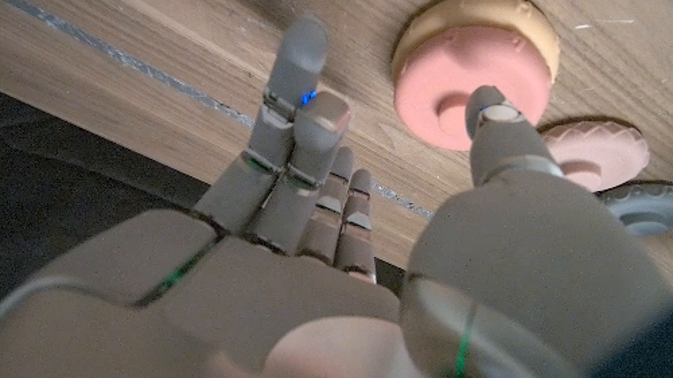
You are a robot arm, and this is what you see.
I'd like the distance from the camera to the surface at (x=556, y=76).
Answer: The surface at (x=556, y=76) sits about 17.7 cm away.
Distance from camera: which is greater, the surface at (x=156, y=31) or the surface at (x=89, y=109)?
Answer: My answer is the surface at (x=89, y=109).
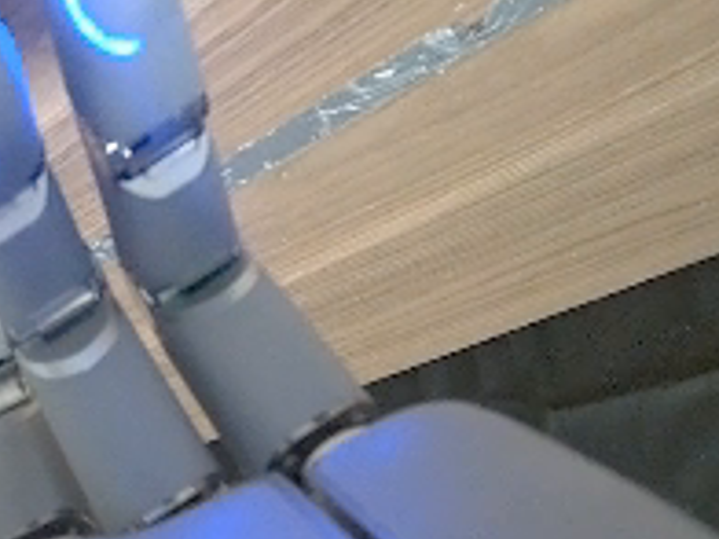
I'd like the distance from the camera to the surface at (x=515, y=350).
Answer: The surface at (x=515, y=350) sits about 52.5 cm away.
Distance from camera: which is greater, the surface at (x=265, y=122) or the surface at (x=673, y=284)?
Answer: My answer is the surface at (x=673, y=284).
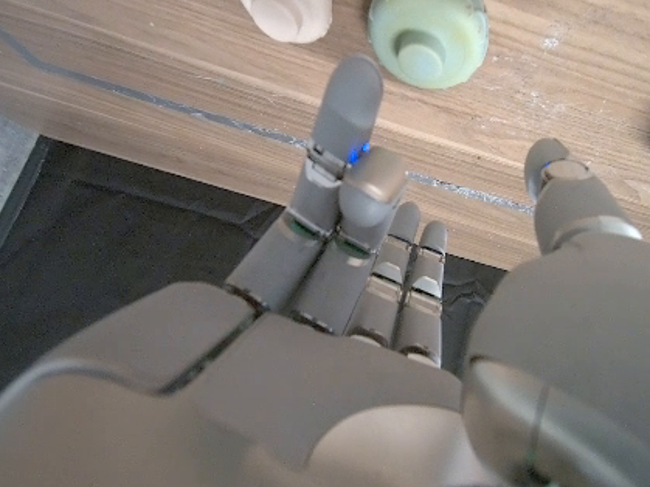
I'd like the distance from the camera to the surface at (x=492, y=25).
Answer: The surface at (x=492, y=25) sits about 16.7 cm away.
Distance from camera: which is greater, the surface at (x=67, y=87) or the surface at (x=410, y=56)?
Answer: My answer is the surface at (x=67, y=87).
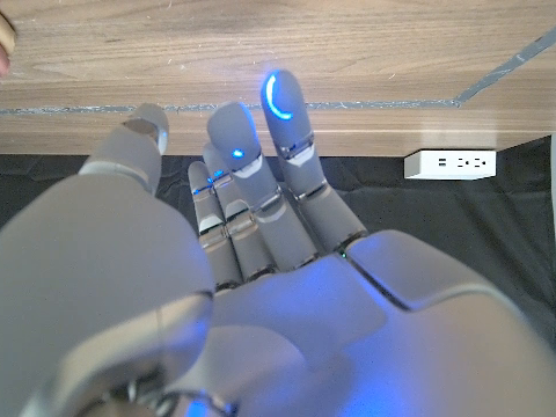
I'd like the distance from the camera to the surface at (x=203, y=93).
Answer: The surface at (x=203, y=93) sits about 30.4 cm away.
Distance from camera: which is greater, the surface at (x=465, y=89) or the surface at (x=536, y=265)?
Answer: My answer is the surface at (x=536, y=265).
